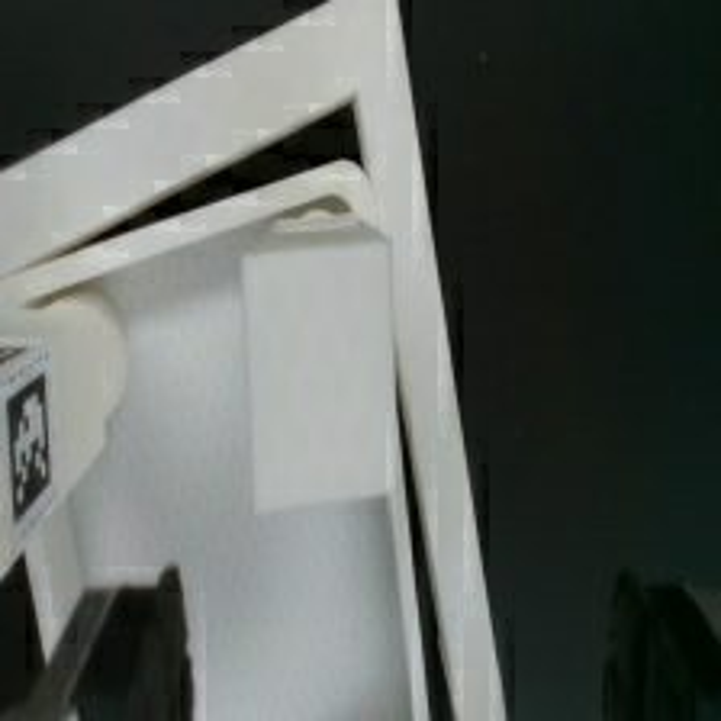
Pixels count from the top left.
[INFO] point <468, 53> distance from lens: 0.228 meters
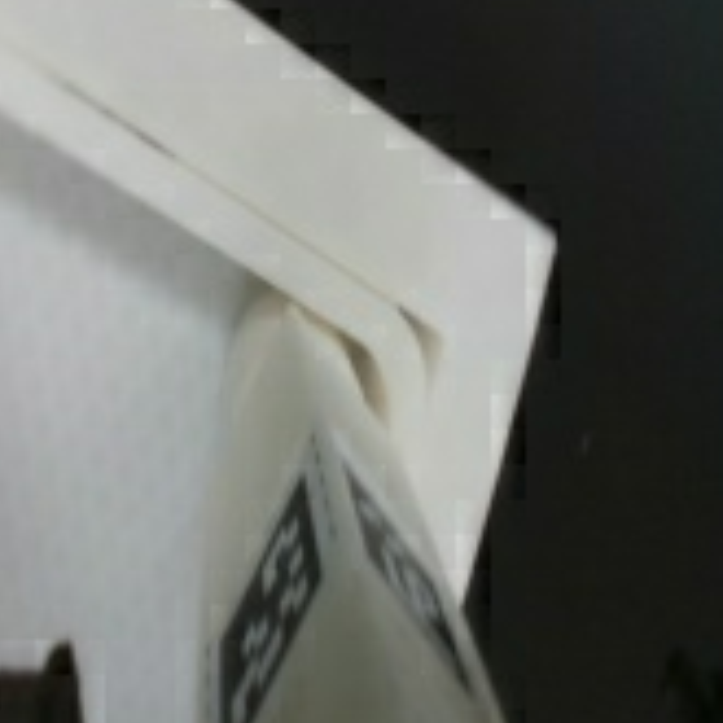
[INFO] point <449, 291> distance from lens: 0.154 meters
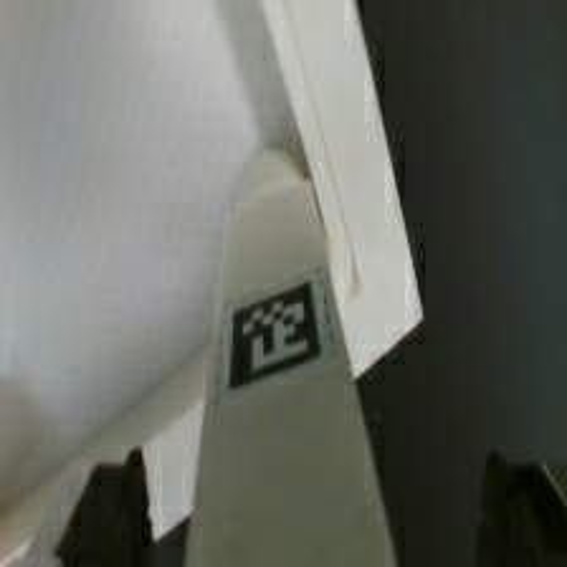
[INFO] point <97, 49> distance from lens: 0.151 meters
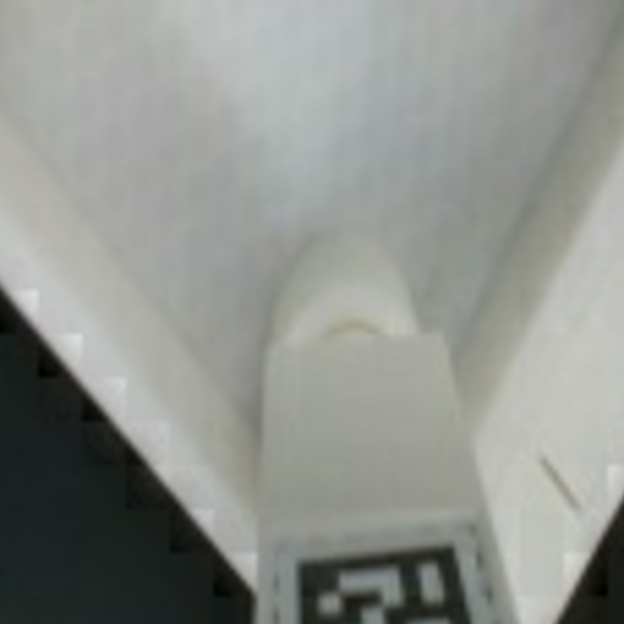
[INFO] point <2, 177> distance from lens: 0.159 meters
